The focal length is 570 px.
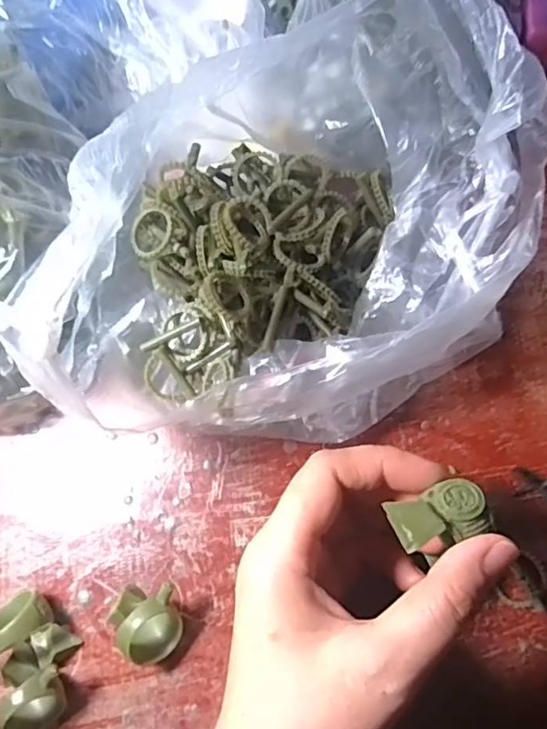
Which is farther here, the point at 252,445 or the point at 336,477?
the point at 252,445

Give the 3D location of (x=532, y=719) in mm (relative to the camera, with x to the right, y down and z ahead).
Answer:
(110, 151, 241)

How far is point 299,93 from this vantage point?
0.283 metres

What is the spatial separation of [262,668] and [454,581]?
0.069 meters

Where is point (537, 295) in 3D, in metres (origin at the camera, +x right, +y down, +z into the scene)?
(0.138, -0.036, 0.298)

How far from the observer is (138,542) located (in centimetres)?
27.3

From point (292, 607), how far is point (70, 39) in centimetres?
29.6

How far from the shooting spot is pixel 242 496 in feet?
0.908

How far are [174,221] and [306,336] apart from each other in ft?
0.270

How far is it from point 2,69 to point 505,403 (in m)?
0.282

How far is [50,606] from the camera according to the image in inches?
10.44

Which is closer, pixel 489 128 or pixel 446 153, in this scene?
pixel 489 128

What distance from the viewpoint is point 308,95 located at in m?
0.283

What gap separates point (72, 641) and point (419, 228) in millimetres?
243

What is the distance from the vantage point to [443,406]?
0.283 m

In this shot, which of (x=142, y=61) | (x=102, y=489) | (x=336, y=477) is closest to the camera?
(x=336, y=477)

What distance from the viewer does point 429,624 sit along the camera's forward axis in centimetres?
18.2

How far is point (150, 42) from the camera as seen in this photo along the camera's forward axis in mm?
312

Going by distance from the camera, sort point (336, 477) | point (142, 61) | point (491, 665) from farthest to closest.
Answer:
1. point (142, 61)
2. point (491, 665)
3. point (336, 477)

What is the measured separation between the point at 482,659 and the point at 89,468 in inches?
7.97

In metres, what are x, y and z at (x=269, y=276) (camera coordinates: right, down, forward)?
(-0.002, -0.041, 0.266)

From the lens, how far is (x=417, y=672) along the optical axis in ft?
0.583
